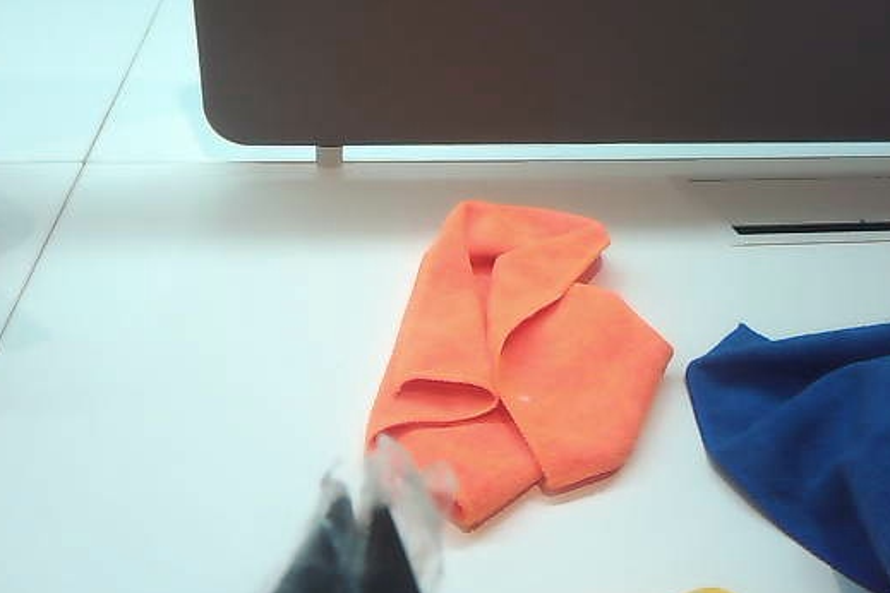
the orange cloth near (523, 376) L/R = right
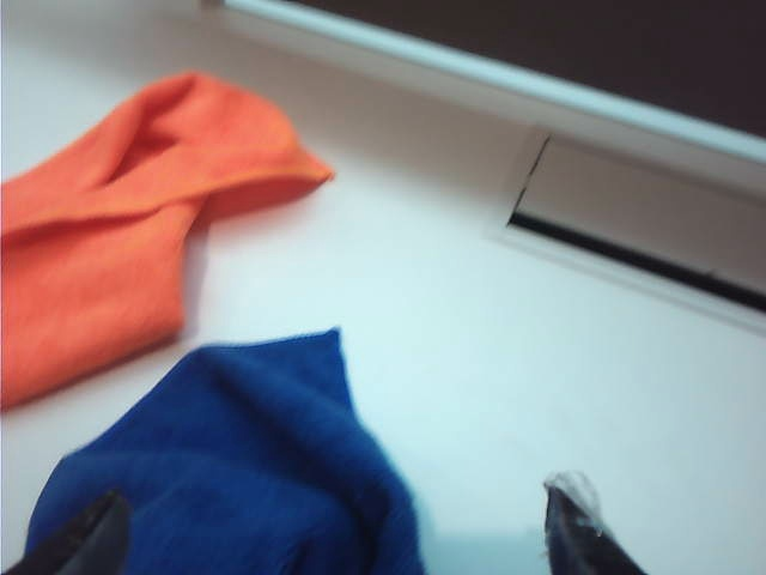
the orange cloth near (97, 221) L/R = left
